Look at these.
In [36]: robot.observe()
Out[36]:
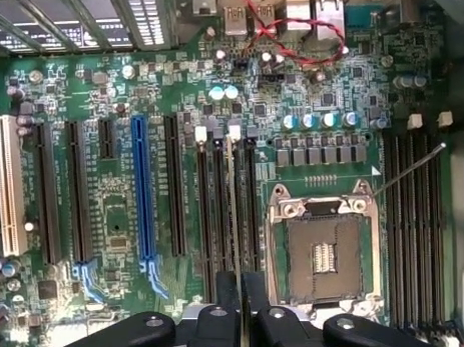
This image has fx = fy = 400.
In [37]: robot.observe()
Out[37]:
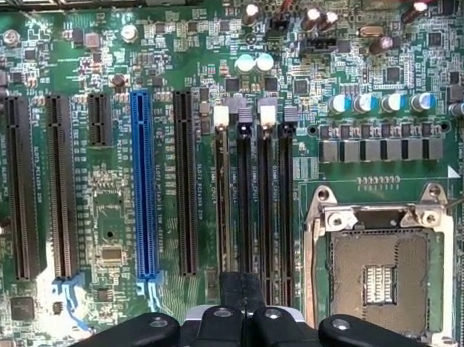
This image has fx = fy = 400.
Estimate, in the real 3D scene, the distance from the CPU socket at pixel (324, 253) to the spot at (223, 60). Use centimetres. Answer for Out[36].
Around 14.5 centimeters.
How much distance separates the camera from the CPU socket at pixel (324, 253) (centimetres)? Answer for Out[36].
Roughly 26.9 centimeters.
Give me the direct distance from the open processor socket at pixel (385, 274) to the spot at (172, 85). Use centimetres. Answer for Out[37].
~14.5 centimeters
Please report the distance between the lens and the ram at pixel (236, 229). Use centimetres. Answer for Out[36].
Its depth is about 26.1 centimeters.
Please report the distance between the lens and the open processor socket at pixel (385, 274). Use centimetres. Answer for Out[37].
That's 20.5 centimeters.
